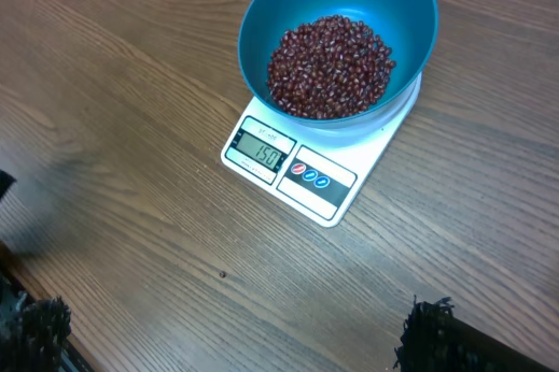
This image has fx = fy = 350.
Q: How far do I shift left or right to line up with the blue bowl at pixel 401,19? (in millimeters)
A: right 149mm
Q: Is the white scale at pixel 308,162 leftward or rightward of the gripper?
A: right
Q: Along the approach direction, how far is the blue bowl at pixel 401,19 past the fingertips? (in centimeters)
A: roughly 28.9cm
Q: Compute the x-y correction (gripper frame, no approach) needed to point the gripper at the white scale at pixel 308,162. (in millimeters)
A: right 71mm and down 54mm
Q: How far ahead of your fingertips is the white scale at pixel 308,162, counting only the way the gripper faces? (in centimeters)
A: roughly 27.7cm
